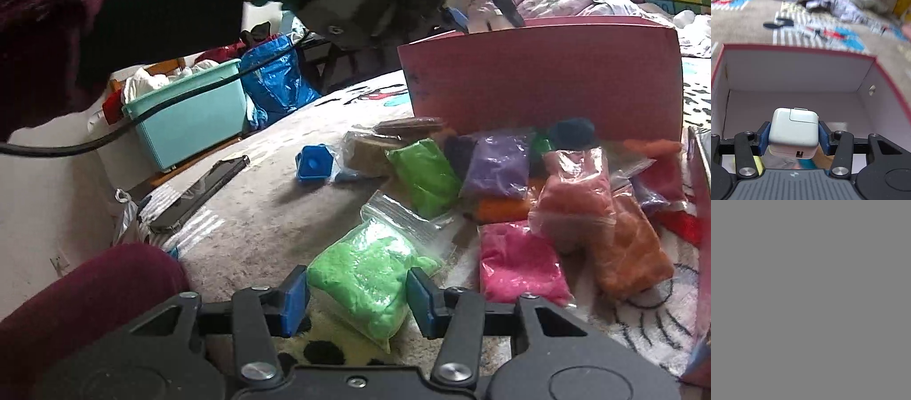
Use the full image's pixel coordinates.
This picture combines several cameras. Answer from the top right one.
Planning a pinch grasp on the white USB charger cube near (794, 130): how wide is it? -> 3.9 centimeters
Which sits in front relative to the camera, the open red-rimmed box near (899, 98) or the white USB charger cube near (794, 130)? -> The white USB charger cube sits closer.
